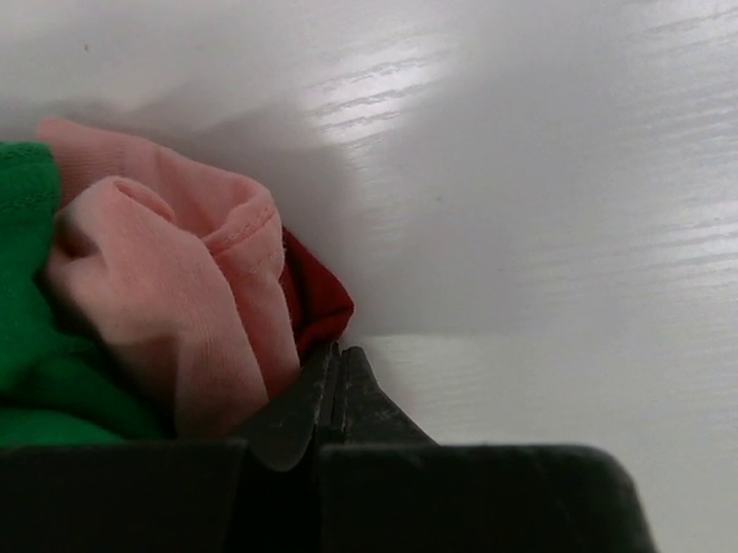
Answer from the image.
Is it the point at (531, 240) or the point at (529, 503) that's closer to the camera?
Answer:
point at (529, 503)
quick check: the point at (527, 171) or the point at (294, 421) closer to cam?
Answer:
point at (294, 421)
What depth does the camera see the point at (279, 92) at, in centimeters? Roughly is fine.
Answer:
13
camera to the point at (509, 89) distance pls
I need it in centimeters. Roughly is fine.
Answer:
12
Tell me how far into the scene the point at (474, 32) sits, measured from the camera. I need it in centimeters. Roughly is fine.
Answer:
12
